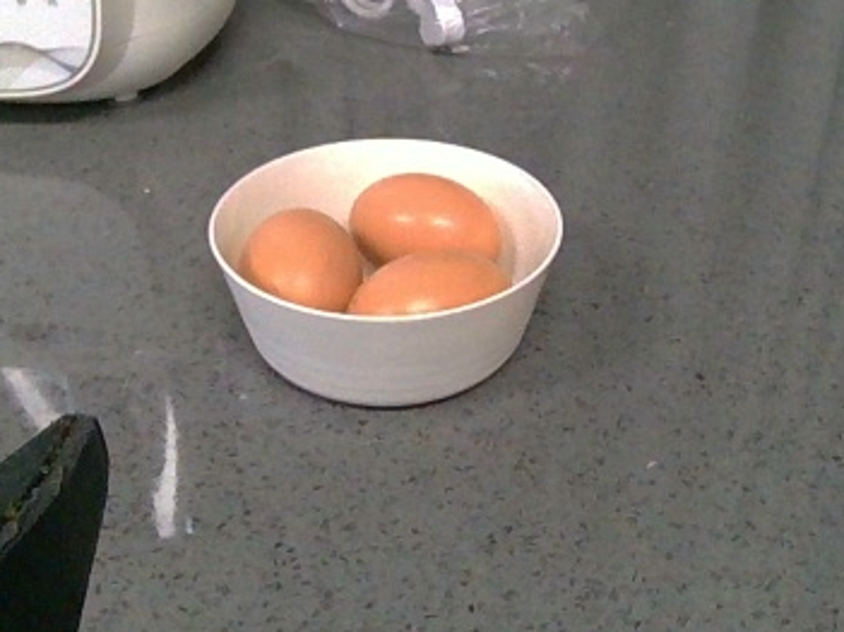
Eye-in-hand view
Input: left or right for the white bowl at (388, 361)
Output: Left.
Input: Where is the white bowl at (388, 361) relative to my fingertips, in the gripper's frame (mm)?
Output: Left: 12 millimeters, down: 112 millimeters and forward: 158 millimeters.
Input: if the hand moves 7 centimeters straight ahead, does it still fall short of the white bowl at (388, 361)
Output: Yes.
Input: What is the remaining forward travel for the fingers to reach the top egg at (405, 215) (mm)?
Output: About 228 millimeters.
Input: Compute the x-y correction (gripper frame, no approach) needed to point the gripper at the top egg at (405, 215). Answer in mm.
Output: Left: 7 millimeters and down: 101 millimeters.
